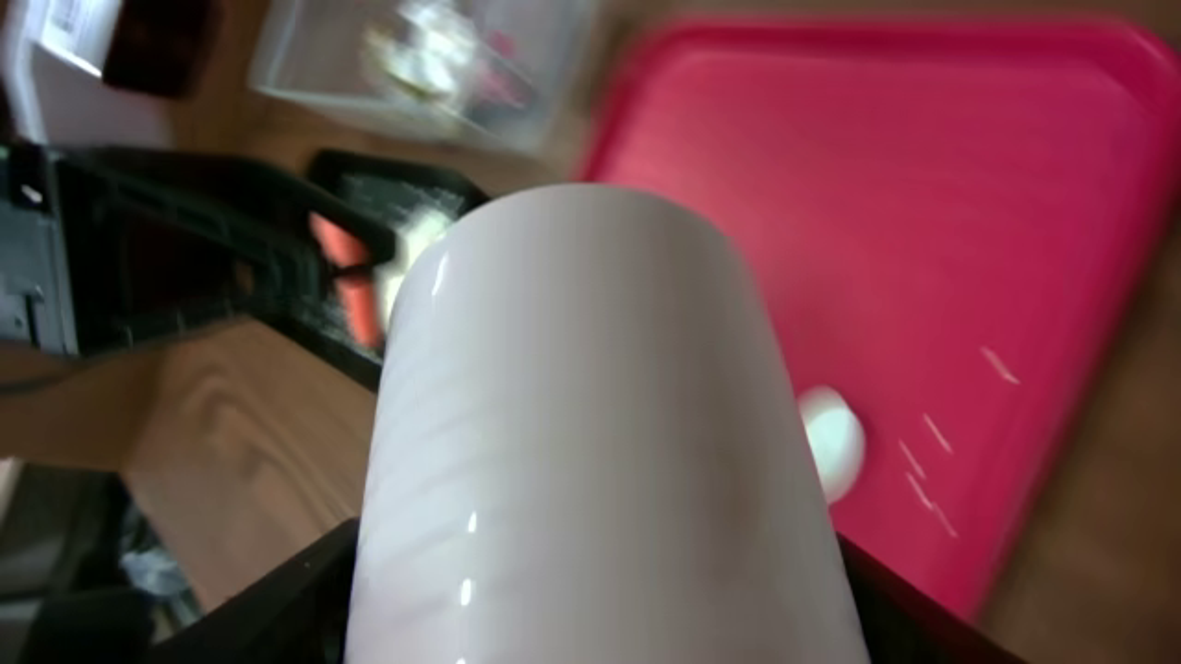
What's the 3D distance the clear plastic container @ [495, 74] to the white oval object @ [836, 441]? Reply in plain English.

Between the clear plastic container @ [495, 74] and the white oval object @ [836, 441], the distance is 312 millimetres.

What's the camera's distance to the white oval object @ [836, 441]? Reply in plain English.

The distance from the camera to the white oval object @ [836, 441] is 288 millimetres.

